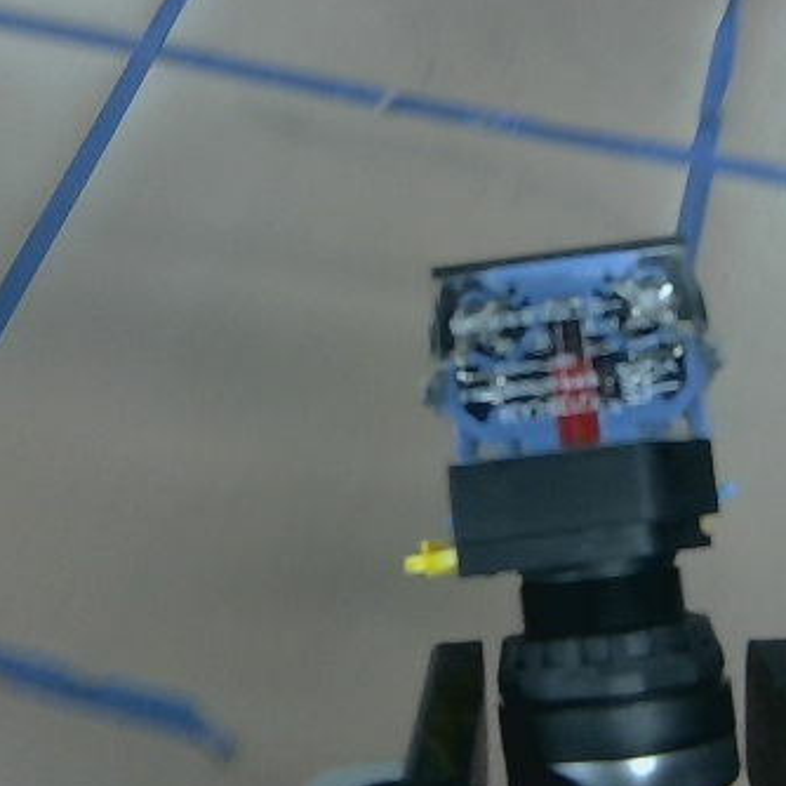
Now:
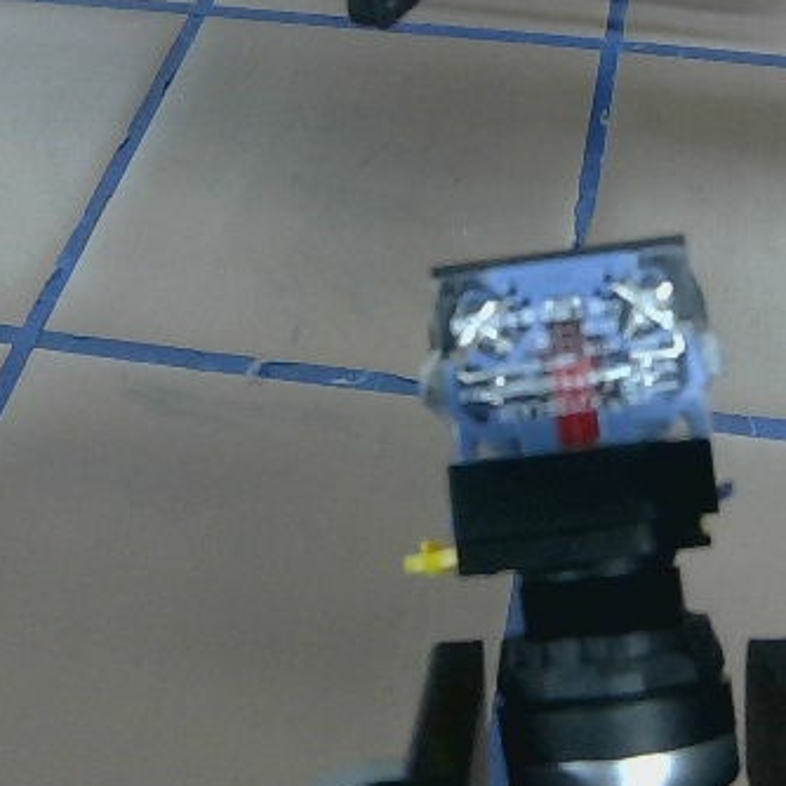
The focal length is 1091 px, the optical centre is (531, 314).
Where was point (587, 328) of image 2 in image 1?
moved
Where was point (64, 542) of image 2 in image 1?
[187, 255]
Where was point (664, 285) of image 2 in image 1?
moved
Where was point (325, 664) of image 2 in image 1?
hidden
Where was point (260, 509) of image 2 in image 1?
[390, 240]
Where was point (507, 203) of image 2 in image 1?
out of view
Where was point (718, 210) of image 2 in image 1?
out of view
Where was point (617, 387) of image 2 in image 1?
moved
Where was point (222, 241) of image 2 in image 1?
out of view
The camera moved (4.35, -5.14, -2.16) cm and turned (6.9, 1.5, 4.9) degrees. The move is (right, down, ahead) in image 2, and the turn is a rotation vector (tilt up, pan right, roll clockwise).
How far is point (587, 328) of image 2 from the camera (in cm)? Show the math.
Match in image 1: it moved, so can't triangulate
Depth ≈ 13.3 cm
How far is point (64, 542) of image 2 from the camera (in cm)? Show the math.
Match in image 1: (187, 255)
Lens distortion: small
With the camera's turn undone = (187, 255) rotated by (-6.9, -1.5, -4.9) degrees = (156, 418)
Shift in y = 418 - 542 = -124 px
Pixels from centre = 418 - 314 = 104 px
Depth = (focal length * move down - pixels from centre * move ahead) / shift = (1091 * (-5.14) - 104 * (-2.16)) / (-124) = (-5607.74 - (-224.64)) / (-124) = -5383.1 / (-124) = 43.4 cm
